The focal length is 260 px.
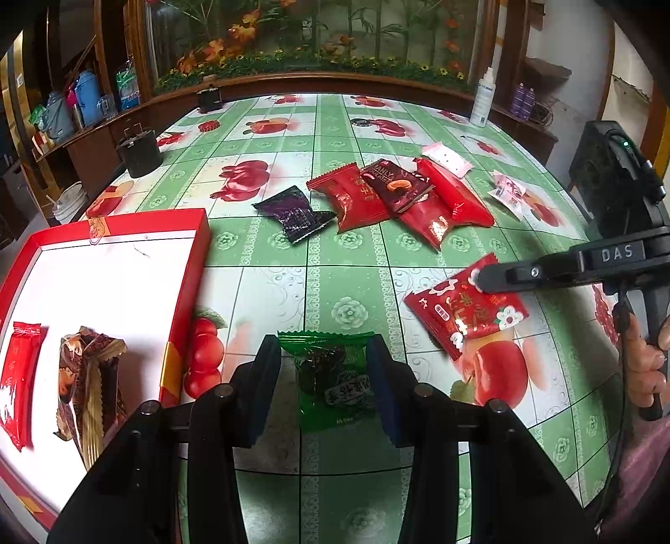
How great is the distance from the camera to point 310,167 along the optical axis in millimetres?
278

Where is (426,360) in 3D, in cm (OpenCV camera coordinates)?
(6.3, 5.2, 14.1)

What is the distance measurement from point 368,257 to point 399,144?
0.24m

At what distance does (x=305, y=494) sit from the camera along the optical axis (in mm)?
93

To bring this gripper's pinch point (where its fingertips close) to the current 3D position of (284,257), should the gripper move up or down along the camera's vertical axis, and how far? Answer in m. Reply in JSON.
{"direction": "up", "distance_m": 0.047}

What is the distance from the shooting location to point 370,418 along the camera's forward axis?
119 millimetres

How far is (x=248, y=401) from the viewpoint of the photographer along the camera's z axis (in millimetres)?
71

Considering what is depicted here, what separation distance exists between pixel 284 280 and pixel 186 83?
4.557 feet

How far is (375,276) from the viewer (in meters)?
0.18

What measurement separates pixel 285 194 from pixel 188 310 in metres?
0.13

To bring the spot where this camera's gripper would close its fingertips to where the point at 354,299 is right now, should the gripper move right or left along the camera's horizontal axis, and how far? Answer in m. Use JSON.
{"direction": "right", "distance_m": 0.021}

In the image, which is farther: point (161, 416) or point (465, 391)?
point (465, 391)

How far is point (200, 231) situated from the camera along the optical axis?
6.74 inches

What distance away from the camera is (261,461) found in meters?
0.10

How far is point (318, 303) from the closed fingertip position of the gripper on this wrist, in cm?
3.9

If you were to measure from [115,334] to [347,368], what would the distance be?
15.8cm

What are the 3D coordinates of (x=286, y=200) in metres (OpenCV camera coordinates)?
(-0.030, -0.063, 0.211)

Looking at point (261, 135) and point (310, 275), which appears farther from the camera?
point (261, 135)

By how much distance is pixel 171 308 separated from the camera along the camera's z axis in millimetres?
153

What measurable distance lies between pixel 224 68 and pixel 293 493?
145.3 centimetres

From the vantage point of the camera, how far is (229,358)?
139mm

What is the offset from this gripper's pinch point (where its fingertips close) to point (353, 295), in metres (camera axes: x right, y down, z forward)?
(0.021, -0.021, 0.040)

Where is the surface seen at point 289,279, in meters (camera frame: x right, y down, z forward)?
(-0.023, 0.004, 0.178)

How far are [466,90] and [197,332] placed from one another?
159.8 cm

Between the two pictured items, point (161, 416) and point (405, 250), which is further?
point (405, 250)

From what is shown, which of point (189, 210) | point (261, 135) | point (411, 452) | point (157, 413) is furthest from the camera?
point (261, 135)

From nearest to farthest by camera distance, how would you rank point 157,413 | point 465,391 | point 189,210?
point 157,413 → point 465,391 → point 189,210
